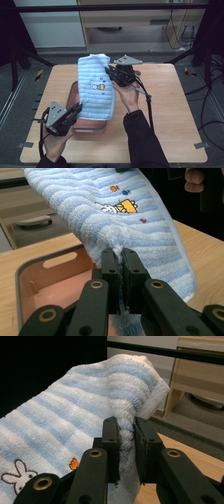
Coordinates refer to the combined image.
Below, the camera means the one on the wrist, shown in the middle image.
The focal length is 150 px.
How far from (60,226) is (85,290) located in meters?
1.93

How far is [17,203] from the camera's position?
1.23 m

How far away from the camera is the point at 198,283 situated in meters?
0.39

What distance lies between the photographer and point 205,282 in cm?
39.2

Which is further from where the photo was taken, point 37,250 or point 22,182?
point 22,182

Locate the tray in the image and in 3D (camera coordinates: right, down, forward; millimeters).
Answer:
(19,283), at (-179, 62, 282)

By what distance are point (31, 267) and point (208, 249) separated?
20.33 inches

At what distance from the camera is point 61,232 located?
1733mm

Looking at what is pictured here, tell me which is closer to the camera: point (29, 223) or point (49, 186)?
point (49, 186)

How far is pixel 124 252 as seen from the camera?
3.97 inches

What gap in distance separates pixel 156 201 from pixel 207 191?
6.7 centimetres

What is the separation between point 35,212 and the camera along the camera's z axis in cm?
135.1

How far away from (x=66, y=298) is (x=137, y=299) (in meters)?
0.30

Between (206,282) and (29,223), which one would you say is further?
(29,223)

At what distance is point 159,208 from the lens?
0.592 feet

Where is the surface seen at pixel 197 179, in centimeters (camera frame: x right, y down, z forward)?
(9.9, -8.4, 18.3)

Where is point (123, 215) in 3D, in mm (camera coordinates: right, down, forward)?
(12, -39, 167)

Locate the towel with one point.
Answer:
[128,213]

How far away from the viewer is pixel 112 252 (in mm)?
100
